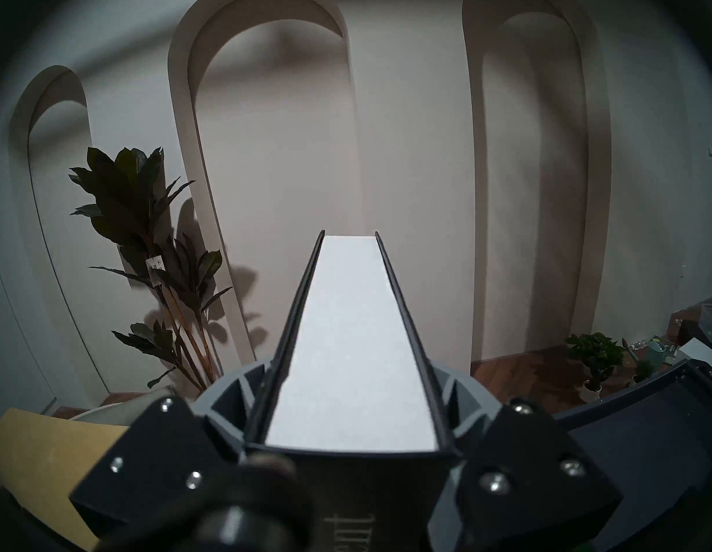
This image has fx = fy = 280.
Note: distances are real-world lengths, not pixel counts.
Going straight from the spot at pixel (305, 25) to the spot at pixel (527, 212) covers 1.5 m.
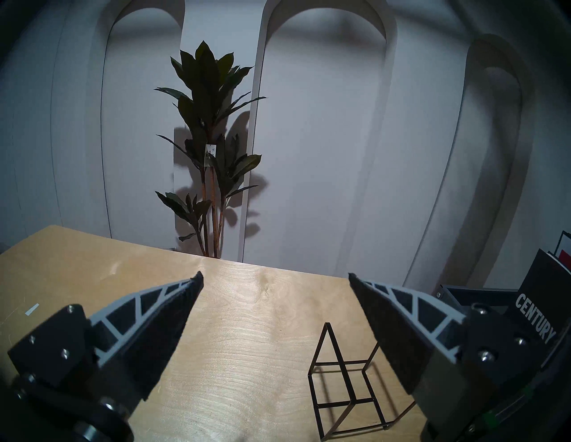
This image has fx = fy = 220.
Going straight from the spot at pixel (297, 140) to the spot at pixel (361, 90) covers 0.5 m.
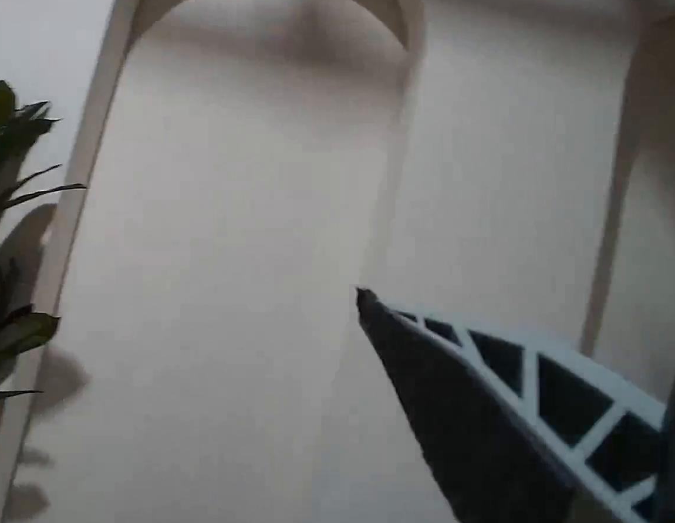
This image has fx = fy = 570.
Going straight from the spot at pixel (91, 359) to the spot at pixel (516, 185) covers 1.2 m.
